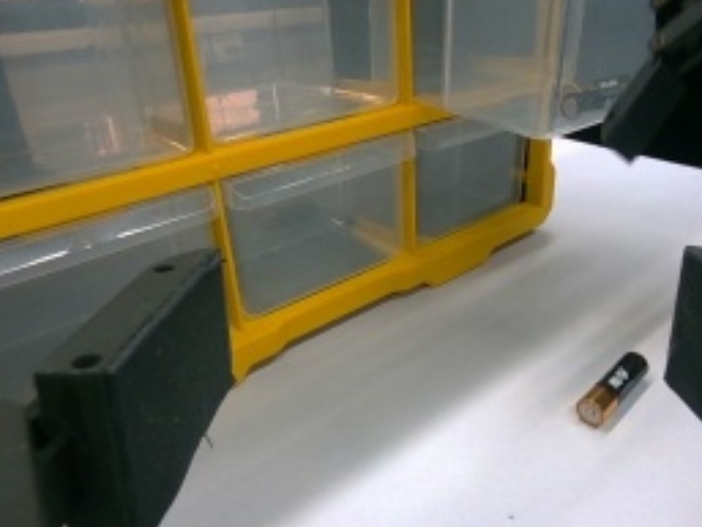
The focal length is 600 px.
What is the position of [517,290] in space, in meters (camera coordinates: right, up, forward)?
(0.107, -0.017, 0.374)

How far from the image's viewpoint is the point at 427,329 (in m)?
0.344

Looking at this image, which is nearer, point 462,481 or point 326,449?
point 462,481

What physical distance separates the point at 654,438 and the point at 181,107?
25.3 cm

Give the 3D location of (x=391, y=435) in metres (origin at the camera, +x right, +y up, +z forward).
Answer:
(0.019, -0.078, 0.271)

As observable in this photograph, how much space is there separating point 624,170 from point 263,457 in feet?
1.495

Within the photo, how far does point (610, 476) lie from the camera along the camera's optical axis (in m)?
0.240

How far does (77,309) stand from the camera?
260 mm

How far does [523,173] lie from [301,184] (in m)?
0.198

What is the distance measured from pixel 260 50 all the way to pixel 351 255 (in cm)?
12.7

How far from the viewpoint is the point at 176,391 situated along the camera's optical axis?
0.084 metres

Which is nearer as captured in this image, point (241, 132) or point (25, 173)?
point (25, 173)

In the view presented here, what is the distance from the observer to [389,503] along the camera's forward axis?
239 millimetres

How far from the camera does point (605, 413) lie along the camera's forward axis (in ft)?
0.853

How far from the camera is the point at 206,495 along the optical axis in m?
0.250

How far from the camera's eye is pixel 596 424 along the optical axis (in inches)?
10.43

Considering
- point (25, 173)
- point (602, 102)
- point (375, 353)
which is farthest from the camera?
point (375, 353)

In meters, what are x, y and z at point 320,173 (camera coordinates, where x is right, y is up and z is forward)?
(-0.014, 0.045, 0.299)

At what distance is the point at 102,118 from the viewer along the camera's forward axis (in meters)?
0.240

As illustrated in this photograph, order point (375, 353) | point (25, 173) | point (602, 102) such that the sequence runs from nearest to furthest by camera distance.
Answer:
point (25, 173), point (602, 102), point (375, 353)

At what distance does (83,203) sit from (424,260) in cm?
19.9

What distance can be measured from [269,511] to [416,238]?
0.188 meters

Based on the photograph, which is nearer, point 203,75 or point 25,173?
point 25,173
